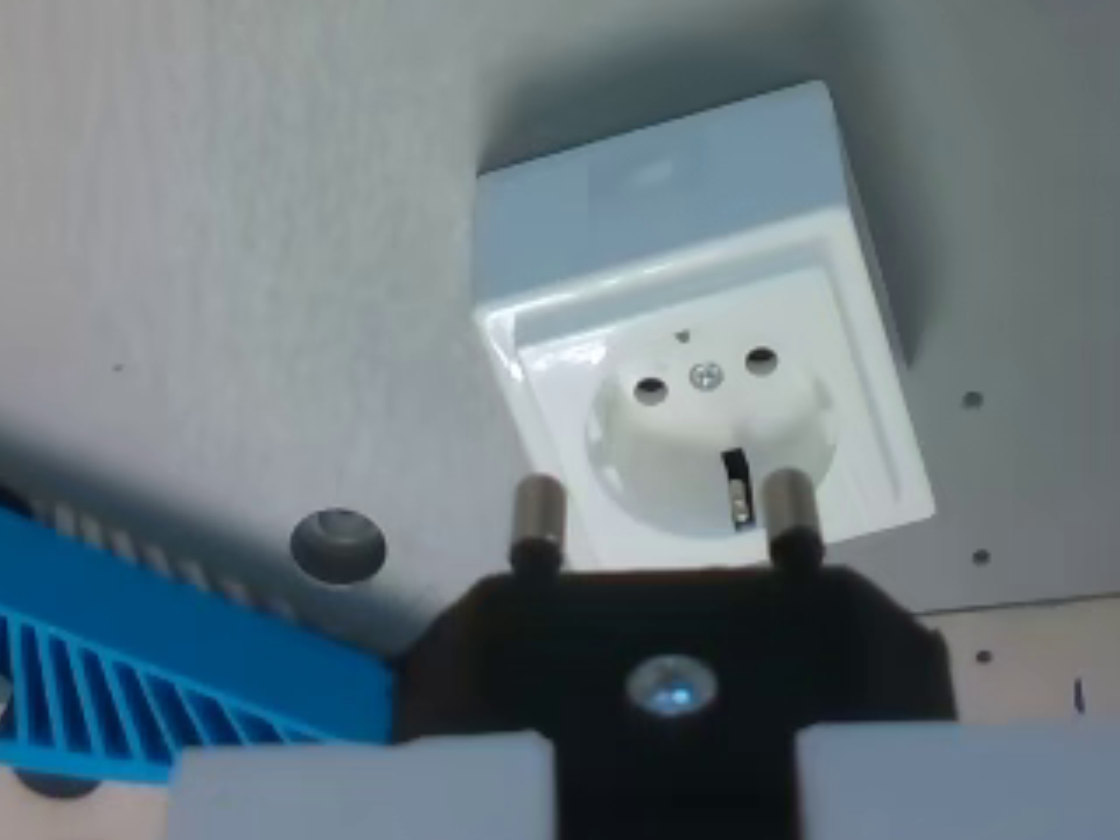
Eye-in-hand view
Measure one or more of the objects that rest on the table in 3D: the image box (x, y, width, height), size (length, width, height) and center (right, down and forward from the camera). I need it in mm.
- white power socket: [476, 84, 458, 486], [60, 60, 48], [23, -15, 348] mm

